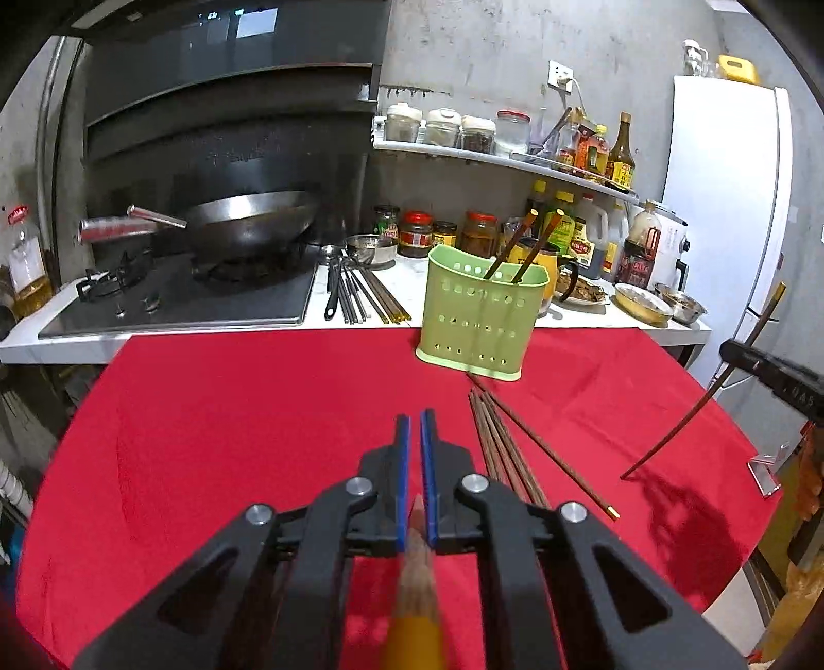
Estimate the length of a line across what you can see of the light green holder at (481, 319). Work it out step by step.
True size ≈ 13.5 cm
Edge pixels: (424, 303), (534, 325)
Apparent size = √((534 − 424)² + (325 − 303)²) = 112 px
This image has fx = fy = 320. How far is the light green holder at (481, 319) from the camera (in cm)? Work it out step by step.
Depth = focal length × true size ÷ apparent size = 320 × 13.5 ÷ 112 = 38.6 cm
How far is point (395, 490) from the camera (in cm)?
7.4
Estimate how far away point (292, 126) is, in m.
0.602
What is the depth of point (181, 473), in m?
0.220
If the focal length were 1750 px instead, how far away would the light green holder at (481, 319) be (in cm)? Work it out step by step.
Depth = focal length × true size ÷ apparent size = 1750 × 13.5 ÷ 112 = 210.9 cm
